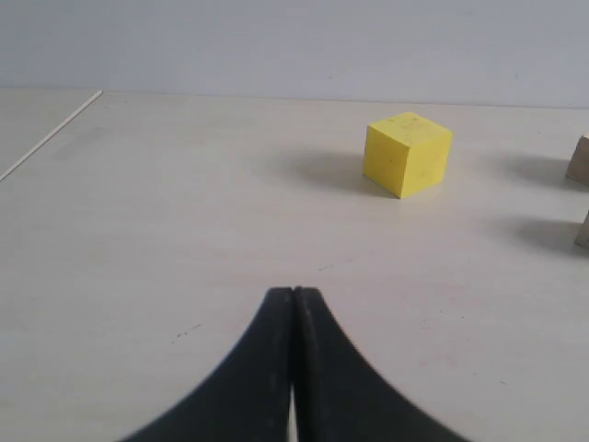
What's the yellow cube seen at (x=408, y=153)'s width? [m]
~0.086 m
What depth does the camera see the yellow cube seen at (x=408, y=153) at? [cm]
~42.6 cm
